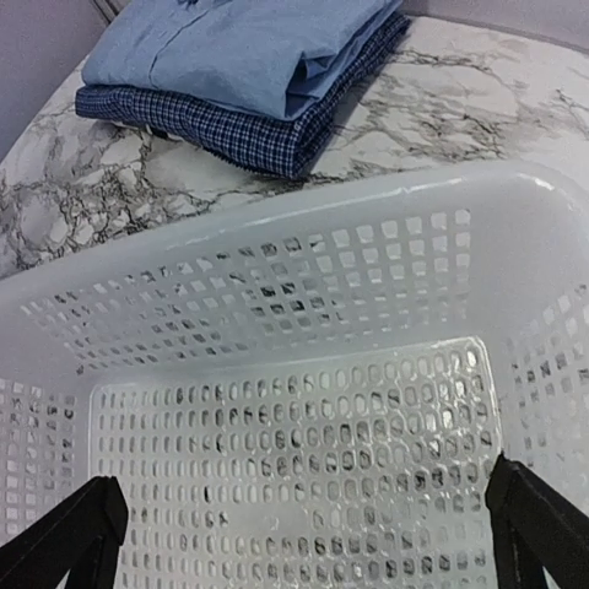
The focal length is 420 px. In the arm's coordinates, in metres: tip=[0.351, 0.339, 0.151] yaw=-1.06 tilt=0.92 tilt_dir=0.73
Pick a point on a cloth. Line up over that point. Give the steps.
Cloth: at (268, 58)
Where the gripper would land: (364, 488)
Error right in the image: about -0.028 m
Error up in the image: about 0.243 m
Image right, in the arm's axes = (cos(yaw), sin(yaw)) = (cos(-1.06), sin(-1.06)) = (0.489, -0.872)
Image up, in the arm's axes = (-sin(yaw), cos(yaw)) = (0.872, 0.489)
Move = error right * image right + error up * image up = -0.028 * (0.489, -0.872) + 0.243 * (0.872, 0.489) = (0.198, 0.143) m
Goal = tip + move = (0.351, 0.339) + (0.198, 0.143) = (0.549, 0.482) m
Distance to move = sqrt(0.198^2 + 0.143^2) = 0.244 m
Lined up already (within 0.02 m)? 0.244 >= 0.02, so no
